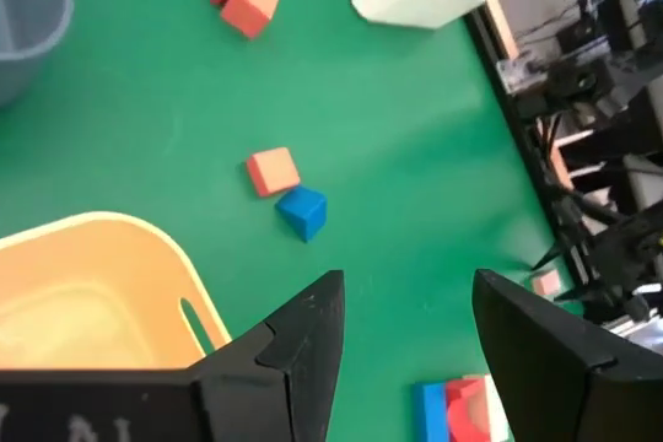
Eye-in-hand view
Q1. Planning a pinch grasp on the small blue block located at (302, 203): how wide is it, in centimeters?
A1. ~4 centimeters.

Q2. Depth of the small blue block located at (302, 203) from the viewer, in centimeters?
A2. ~31 centimeters.

